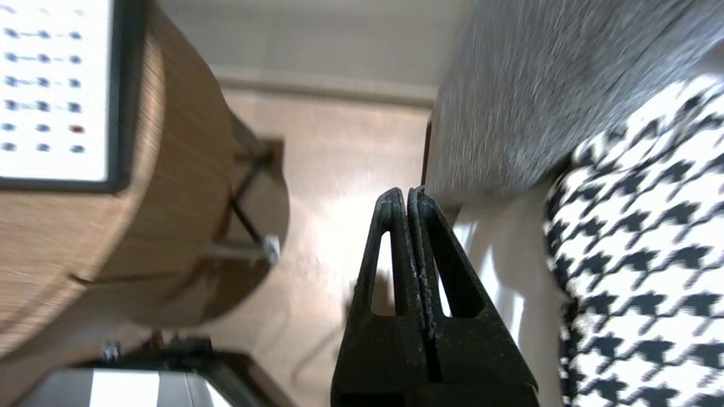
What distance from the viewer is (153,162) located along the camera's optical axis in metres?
0.268

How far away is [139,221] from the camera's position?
0.268 m

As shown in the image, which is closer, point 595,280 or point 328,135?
point 595,280

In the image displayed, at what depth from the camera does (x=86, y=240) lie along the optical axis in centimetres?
24.8

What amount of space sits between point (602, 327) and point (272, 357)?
72.1 centimetres

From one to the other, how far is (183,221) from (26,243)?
10.6 centimetres

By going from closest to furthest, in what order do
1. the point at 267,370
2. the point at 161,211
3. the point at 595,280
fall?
the point at 595,280
the point at 161,211
the point at 267,370

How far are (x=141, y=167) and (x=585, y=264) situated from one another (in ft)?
0.978

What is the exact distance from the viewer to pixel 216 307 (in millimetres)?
815

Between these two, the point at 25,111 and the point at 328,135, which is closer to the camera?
the point at 25,111

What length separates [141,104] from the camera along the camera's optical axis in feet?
0.850

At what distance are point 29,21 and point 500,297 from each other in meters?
0.382

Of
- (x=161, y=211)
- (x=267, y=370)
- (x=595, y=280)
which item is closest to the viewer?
(x=595, y=280)

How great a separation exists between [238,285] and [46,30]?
66.8 cm

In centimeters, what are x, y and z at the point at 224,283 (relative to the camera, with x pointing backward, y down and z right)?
(-82.6, 18.0, -30.8)

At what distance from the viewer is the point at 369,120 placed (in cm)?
91.0

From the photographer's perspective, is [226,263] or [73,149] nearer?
[73,149]

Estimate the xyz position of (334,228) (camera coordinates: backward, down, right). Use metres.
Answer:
(-0.847, 0.056, -0.063)

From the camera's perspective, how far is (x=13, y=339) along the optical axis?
9.61 inches

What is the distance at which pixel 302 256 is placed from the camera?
834 mm

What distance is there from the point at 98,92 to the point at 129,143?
0.116 ft

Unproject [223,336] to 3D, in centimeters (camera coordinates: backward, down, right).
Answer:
(-80.0, 29.2, -30.2)

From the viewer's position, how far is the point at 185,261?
14.35 inches
